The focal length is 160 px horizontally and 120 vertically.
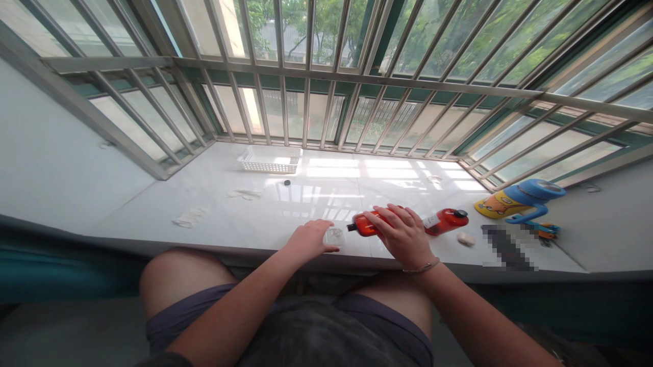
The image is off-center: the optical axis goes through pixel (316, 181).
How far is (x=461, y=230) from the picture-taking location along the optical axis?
538mm

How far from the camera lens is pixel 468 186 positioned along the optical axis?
77.4 cm

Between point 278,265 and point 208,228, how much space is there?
309mm

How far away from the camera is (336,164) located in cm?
79.4

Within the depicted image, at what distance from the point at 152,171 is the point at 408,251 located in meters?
0.861

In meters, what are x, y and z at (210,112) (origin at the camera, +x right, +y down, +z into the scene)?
(-0.542, -0.465, 0.805)

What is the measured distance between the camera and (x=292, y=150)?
772 mm

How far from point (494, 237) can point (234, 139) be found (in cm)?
123.2

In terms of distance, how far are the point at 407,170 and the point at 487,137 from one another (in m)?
0.447

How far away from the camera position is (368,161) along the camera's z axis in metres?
0.824

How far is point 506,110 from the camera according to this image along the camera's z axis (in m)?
0.688

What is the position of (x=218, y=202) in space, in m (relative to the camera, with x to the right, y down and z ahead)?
(-0.347, 0.099, 0.558)

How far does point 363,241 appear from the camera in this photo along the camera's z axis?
1.580ft

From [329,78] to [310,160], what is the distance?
1.404 feet

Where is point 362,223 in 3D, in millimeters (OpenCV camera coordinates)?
(115, 140, 392)

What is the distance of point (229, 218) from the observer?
0.518 metres

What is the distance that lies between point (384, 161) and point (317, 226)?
2.103 ft

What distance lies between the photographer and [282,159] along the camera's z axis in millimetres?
785
